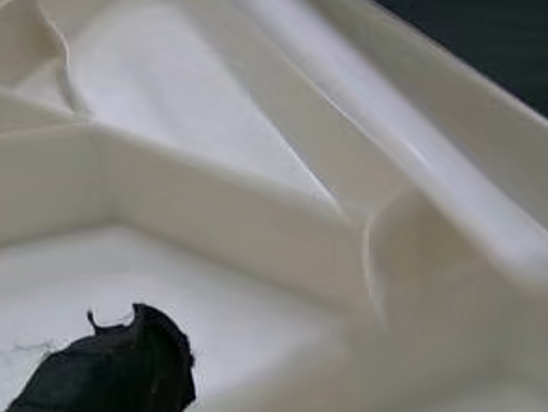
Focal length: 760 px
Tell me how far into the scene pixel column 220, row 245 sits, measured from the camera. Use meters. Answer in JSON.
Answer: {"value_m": 0.230}
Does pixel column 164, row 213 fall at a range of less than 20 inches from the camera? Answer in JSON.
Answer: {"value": true}
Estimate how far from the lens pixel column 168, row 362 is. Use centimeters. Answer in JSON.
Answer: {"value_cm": 9.9}
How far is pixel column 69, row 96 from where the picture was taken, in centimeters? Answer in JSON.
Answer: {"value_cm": 29.4}
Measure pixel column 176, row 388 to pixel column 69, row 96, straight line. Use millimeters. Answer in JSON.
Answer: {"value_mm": 211}
